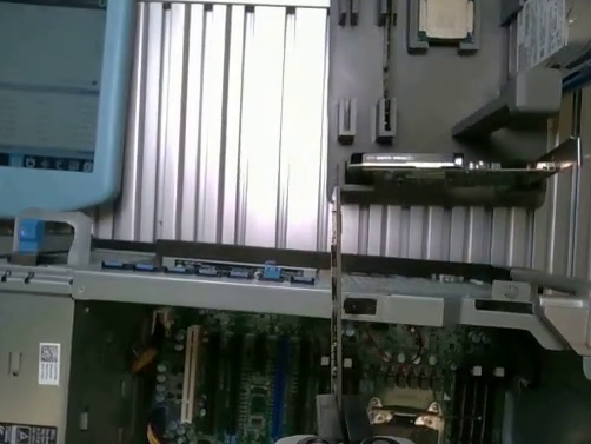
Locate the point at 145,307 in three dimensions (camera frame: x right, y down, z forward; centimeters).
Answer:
(-13.4, 7.7, 41.3)

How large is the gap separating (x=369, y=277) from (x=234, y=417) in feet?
0.594

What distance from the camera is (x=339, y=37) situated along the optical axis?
43.7 centimetres

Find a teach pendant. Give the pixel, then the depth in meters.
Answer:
(21, 78), 0.421 meters

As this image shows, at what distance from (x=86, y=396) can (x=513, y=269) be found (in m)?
0.341

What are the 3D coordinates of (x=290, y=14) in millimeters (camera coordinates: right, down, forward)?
(-5, -201, 453)

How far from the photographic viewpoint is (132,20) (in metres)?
0.426

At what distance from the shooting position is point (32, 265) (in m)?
0.284

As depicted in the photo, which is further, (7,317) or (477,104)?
(477,104)

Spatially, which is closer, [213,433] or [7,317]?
[7,317]

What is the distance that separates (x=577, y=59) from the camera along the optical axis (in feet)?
1.044

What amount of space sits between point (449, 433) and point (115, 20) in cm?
48.2

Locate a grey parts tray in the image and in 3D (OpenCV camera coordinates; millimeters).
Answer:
[444,88], at (140, -124, 434)

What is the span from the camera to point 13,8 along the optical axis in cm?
42.2

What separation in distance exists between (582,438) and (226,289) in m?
0.251

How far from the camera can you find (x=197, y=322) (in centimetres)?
42.5

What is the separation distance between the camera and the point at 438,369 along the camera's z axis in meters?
0.421

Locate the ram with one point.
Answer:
(337, 302)

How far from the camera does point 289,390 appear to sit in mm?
423

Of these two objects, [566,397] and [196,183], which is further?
[196,183]
